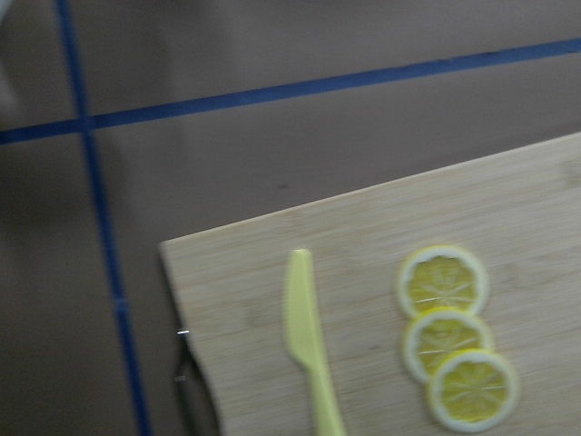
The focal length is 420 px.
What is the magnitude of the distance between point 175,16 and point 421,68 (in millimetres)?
179

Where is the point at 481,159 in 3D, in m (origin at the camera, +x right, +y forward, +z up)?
(0.129, 0.285, 0.041)

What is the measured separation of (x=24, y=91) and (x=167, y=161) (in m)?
0.118

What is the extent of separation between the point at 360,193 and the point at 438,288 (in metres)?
0.081

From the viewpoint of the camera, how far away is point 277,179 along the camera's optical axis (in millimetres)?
301

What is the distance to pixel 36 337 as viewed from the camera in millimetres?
309

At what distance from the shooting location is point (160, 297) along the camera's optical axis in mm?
305

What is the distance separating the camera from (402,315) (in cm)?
28.3

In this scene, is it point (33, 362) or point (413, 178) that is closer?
point (413, 178)

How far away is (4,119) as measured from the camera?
12.16 inches

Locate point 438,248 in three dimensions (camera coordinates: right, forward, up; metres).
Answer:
(0.098, 0.283, -0.019)

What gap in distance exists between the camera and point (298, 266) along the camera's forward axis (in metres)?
0.286

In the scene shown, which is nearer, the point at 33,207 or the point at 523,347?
the point at 523,347

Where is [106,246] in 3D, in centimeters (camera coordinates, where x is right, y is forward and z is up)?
(-13.4, 30.7, -1.9)

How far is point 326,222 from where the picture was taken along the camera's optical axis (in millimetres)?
286

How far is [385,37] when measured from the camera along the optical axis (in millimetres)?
298

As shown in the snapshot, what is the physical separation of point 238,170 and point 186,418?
7.20 inches

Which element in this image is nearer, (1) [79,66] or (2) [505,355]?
(2) [505,355]

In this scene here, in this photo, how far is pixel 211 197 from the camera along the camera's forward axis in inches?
11.93

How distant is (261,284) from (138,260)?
0.308 feet

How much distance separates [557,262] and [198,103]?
0.889 ft
